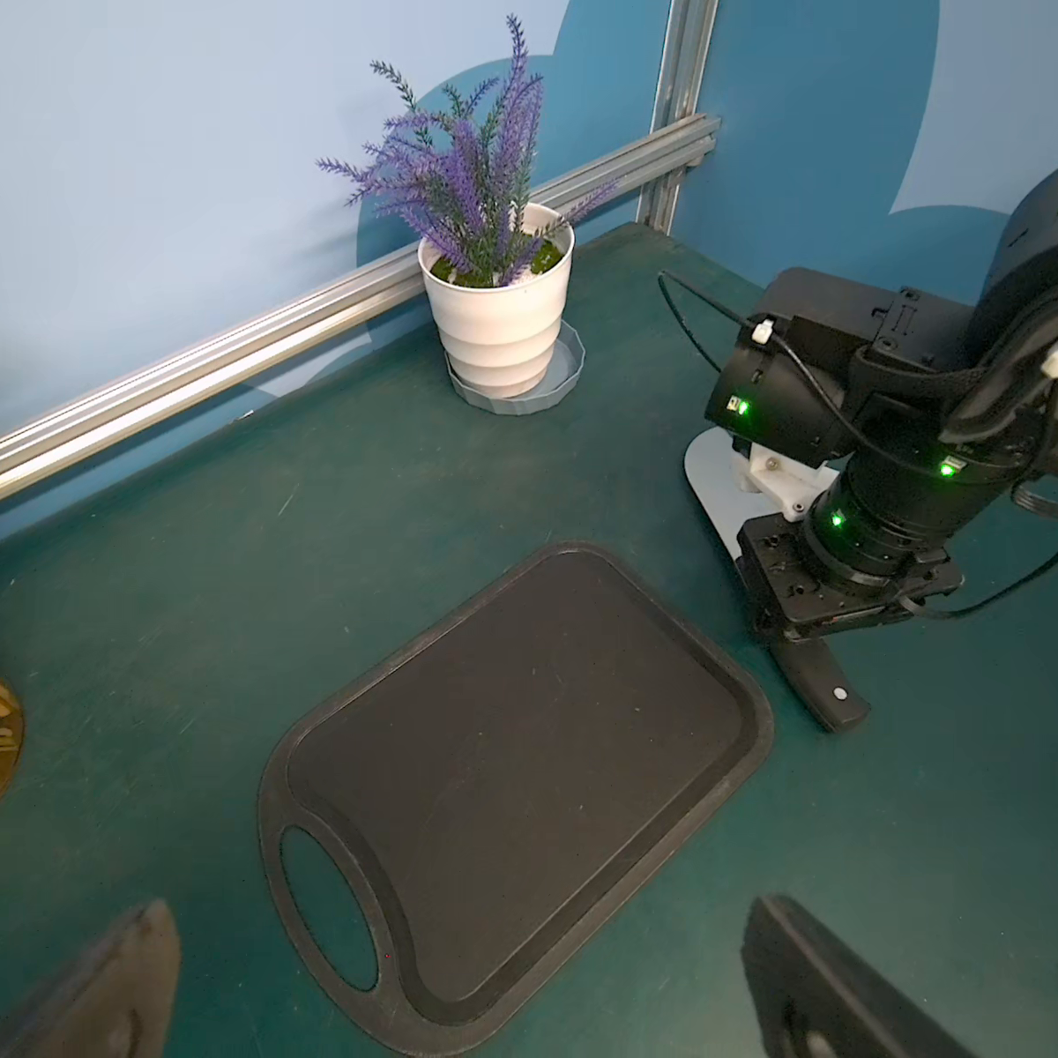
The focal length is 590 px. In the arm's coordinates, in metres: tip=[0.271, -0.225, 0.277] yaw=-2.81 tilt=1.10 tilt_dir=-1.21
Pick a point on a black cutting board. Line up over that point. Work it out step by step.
Black cutting board: at (507, 760)
Spot straight below the gripper: (489, 981)
Error right in the image ≈ 0.014 m
Error up in the image ≈ 0.106 m
Image right, in the arm's axes = (cos(yaw), sin(yaw)) = (cos(-2.81), sin(-2.81)) = (-0.946, -0.326)
Image up, in the arm's axes = (-sin(yaw), cos(yaw)) = (0.326, -0.946)
Move = error right · image right + error up · image up = 0.014 · (-0.946, -0.326) + 0.106 · (0.326, -0.946) = (0.021, -0.105) m
New position = tip + move = (0.271, -0.225) + (0.021, -0.105) = (0.292, -0.330) m
Length of the move = √(0.021² + (-0.105)²) = 0.107 m
Lined up before the move (within 0.02 m)? 0.107 ≥ 0.02, so no
